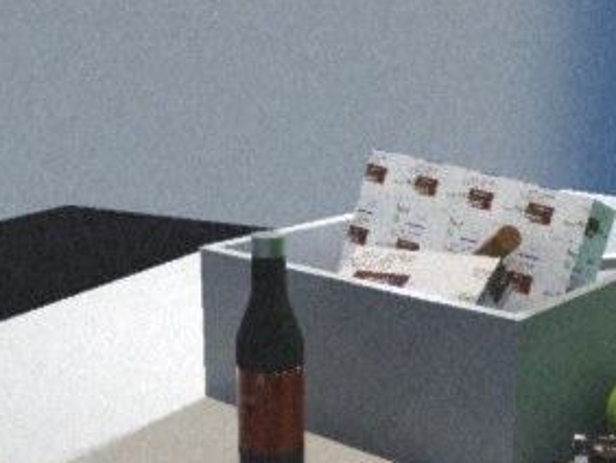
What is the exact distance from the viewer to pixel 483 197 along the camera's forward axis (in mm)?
1047

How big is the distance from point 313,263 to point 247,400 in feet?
1.172

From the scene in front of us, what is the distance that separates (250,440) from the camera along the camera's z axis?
0.891 m

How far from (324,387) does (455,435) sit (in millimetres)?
160

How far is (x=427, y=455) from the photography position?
36.50 inches

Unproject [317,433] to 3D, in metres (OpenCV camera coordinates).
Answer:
(0.010, 0.205, 1.023)

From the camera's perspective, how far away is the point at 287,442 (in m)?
0.889

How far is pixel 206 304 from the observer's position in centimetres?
110.9

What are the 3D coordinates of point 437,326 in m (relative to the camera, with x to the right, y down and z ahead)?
(0.116, 0.085, 0.895)

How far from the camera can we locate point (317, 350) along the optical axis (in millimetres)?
1004

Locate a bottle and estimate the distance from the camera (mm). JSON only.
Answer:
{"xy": [269, 376], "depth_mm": 872}

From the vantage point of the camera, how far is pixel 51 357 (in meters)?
1.273

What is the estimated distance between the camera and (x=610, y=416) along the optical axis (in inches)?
37.85

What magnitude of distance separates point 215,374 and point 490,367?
366 millimetres

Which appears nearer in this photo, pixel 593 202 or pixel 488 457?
pixel 488 457

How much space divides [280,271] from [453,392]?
0.189 m
